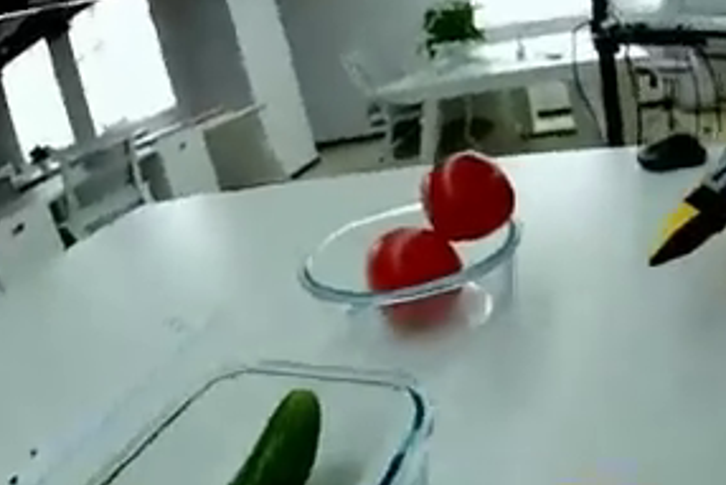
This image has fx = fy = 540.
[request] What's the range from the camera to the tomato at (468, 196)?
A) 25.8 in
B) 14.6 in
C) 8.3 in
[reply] B
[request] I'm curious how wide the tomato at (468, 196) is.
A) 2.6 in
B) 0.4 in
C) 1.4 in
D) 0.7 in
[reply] A
